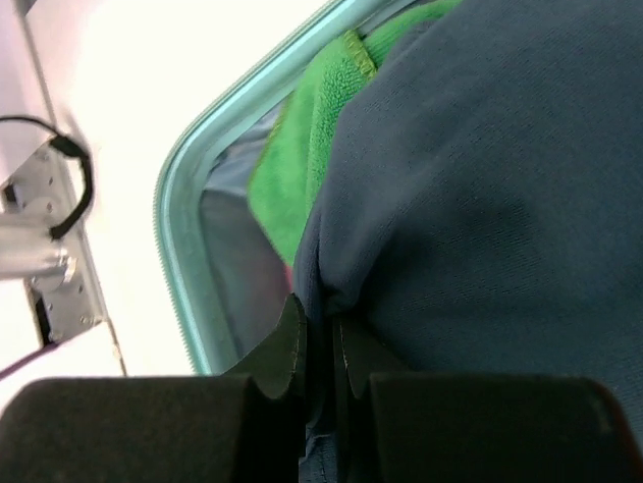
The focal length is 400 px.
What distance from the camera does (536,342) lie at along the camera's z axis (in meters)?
0.093

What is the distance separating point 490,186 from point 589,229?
0.90 inches

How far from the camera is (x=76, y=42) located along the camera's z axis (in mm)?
404

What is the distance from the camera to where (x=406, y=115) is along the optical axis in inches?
4.02

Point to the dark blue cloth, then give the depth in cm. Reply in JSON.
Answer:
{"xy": [485, 201], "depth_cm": 9.5}

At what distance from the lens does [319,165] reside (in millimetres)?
131

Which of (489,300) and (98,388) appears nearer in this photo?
(98,388)

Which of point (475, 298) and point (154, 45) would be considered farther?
point (154, 45)

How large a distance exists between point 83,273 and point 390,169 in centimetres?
39.6

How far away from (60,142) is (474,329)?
0.434 meters

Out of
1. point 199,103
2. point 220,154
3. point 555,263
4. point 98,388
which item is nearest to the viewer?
point 98,388

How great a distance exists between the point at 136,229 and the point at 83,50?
0.193 metres

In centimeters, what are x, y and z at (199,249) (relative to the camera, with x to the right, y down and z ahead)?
(-5.6, 0.4, 18.5)

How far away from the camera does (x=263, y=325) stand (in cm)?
19.5

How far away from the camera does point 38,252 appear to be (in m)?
0.392

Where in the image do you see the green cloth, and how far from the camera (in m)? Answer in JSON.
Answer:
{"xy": [302, 161], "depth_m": 0.150}

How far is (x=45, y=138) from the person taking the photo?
426 millimetres

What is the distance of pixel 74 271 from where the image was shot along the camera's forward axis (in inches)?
15.99

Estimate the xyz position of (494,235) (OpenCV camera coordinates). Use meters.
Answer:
(0.042, -0.001, 0.095)
